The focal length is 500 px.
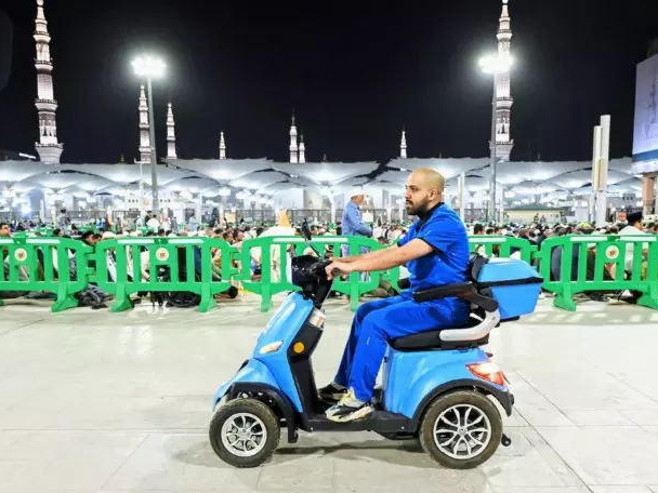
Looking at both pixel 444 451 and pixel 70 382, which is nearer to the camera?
pixel 444 451

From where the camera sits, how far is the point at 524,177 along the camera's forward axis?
50.3 meters

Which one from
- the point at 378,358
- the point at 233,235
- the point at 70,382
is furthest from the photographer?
the point at 233,235

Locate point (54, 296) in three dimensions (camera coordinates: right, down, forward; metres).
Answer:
(-4.76, 0.87, 8.66)

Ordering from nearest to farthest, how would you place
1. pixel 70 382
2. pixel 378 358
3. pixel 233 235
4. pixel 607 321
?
1. pixel 378 358
2. pixel 70 382
3. pixel 607 321
4. pixel 233 235

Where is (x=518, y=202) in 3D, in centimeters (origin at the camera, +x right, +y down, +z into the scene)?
(2394, -553, 6250)

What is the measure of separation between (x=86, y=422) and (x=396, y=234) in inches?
462

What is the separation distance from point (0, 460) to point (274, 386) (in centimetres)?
179

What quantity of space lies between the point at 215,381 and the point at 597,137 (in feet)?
27.9

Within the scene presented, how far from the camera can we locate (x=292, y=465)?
3.02 metres

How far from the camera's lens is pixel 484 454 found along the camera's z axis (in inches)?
116

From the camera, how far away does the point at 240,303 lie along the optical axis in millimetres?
8370

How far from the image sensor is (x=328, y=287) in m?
3.02

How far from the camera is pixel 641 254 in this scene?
7.57 meters

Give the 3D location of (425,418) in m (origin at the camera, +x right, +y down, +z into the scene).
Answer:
(0.57, 1.01, 2.90)

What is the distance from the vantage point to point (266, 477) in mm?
2891

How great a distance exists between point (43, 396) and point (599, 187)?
30.6 feet

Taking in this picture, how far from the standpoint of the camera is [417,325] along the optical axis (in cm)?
296

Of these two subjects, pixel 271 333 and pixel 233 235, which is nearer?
pixel 271 333

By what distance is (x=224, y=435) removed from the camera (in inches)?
117

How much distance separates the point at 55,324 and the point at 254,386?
505 centimetres

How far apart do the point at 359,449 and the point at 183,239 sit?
17.5 ft

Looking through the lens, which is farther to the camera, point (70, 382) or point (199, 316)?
point (199, 316)
